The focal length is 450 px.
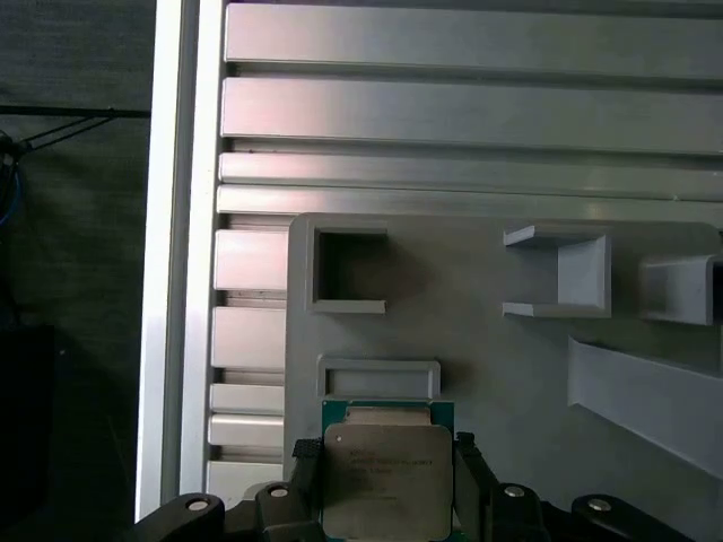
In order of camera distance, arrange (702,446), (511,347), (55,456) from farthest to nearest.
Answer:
(55,456) > (511,347) > (702,446)

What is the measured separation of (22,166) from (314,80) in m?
1.200

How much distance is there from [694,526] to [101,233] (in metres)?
1.208

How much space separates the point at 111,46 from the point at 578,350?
1305 mm

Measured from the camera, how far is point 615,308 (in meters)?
0.222

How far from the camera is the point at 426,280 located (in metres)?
0.223

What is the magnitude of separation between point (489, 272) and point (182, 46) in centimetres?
19.8

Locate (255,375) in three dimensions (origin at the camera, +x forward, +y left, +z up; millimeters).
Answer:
(232, 54, -52)

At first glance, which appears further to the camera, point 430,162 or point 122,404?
point 122,404

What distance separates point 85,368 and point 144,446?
1023 mm

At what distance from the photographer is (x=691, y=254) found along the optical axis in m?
0.223

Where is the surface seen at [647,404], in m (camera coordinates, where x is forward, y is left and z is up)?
(0.166, -0.108, -0.048)

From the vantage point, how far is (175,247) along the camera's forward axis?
234 mm

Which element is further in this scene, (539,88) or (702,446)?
(539,88)

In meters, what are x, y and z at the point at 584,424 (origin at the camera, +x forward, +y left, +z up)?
(0.222, -0.112, -0.074)

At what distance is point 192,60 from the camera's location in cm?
23.7

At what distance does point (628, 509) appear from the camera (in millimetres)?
108

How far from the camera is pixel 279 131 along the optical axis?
0.764 feet

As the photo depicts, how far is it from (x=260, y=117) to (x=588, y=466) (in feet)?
0.798

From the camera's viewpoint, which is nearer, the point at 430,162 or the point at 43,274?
the point at 430,162

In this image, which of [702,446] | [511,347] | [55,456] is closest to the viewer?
[702,446]

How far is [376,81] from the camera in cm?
23.8

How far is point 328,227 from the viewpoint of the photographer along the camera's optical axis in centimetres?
18.8
